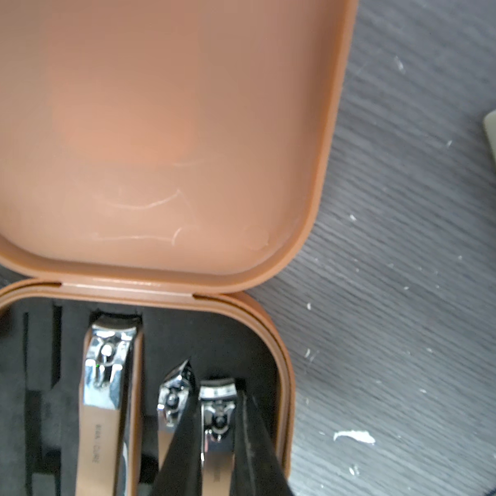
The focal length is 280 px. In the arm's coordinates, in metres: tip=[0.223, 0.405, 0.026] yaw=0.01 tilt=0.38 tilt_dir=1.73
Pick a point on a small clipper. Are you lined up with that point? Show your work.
Small clipper: pixel (218, 423)
Spot straight below the gripper: (229, 407)
Offset right in the picture ≈ -0.002 m
Offset up in the picture ≈ 0.001 m
Picture right, in the arm's axes = (cos(yaw), sin(yaw)) = (cos(0.01), sin(0.01)) = (1.000, 0.010)
Picture up, in the arm's axes = (-sin(yaw), cos(yaw)) = (-0.010, 1.000)
Move = offset right * picture right + offset up * picture up = -0.002 * (1.000, 0.010) + 0.001 * (-0.010, 1.000) = (-0.002, 0.001) m
Goal = tip + move = (0.223, 0.405) + (-0.002, 0.001) = (0.221, 0.406) m
Length of the move = sqrt((-0.002)^2 + 0.001^2) = 0.002 m
Lined up (within 0.02 m)? 0.002 < 0.02, so yes
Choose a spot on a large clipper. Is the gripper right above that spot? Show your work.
Large clipper: pixel (106, 386)
Spot straight below the gripper: (229, 407)
Offset right in the picture ≈ -0.037 m
Offset up in the picture ≈ 0.011 m
Picture right, in the arm's axes = (cos(yaw), sin(yaw)) = (cos(0.01), sin(0.01)) = (1.000, 0.010)
Picture up, in the arm's axes = (-sin(yaw), cos(yaw)) = (-0.010, 1.000)
Move = offset right * picture right + offset up * picture up = -0.037 * (1.000, 0.010) + 0.011 * (-0.010, 1.000) = (-0.037, 0.011) m
Goal = tip + move = (0.223, 0.405) + (-0.037, 0.011) = (0.186, 0.416) m
Length of the move = sqrt((-0.037)^2 + 0.011^2) = 0.039 m
Lined up (within 0.02 m)? 0.039 >= 0.02, so no
